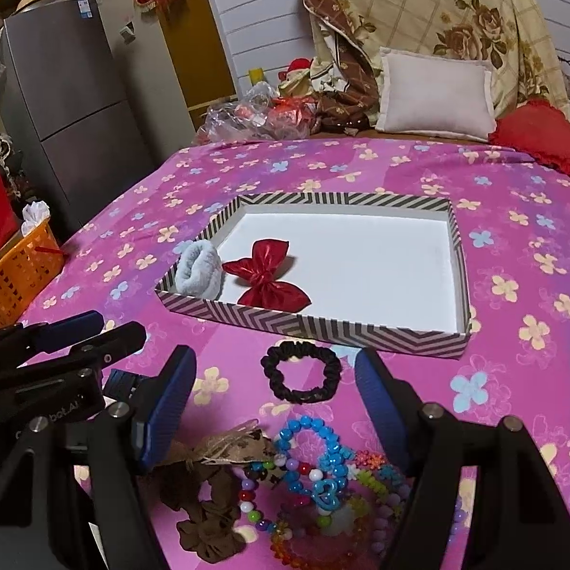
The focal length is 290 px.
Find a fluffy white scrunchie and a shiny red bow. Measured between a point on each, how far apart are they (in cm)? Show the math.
Fluffy white scrunchie: pixel (199, 269), depth ≈ 32.3 cm
Shiny red bow: pixel (268, 293), depth ≈ 30.7 cm
Difference in the image plane ≈ 8.2 cm
Depth difference = 32.3 - 30.7 = 1.6 cm
Straight-line distance = √(difference in the image plane² + depth difference²) = √(8.2² + 1.6²) = 8.4 cm
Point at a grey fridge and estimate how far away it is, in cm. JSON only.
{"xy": [60, 96], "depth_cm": 87.2}
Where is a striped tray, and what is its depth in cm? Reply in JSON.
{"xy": [303, 326], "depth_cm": 25.4}
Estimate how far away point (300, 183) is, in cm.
54.2
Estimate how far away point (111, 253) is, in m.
0.519
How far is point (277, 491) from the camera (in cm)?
17.0
